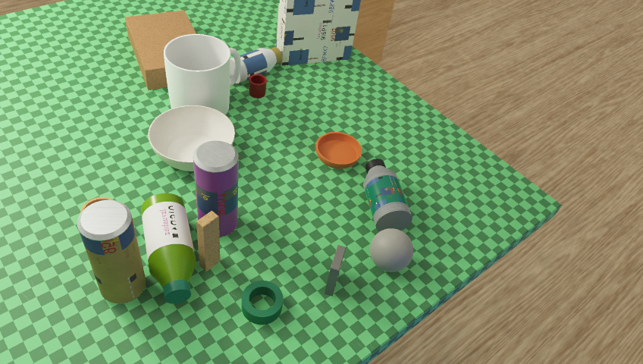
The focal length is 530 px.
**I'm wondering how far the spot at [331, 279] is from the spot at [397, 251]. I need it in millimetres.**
92 mm

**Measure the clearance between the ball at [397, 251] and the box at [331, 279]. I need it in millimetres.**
41 mm

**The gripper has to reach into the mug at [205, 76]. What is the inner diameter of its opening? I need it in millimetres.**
95 mm

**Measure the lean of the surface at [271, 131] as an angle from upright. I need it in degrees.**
90 degrees

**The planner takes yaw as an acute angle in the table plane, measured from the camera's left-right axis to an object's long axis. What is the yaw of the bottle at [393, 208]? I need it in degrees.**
80 degrees

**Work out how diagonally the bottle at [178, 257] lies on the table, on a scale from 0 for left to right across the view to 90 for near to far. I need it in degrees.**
72 degrees

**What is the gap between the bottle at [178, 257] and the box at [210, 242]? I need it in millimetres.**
5 mm

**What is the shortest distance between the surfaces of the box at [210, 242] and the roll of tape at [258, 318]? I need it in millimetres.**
59 mm

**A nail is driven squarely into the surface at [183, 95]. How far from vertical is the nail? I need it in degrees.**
89 degrees

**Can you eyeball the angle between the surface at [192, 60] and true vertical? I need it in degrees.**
1 degree

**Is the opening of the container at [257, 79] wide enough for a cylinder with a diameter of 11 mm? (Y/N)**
Y

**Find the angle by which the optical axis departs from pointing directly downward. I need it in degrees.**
43 degrees

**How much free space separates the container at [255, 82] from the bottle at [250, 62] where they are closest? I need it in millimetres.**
11 mm

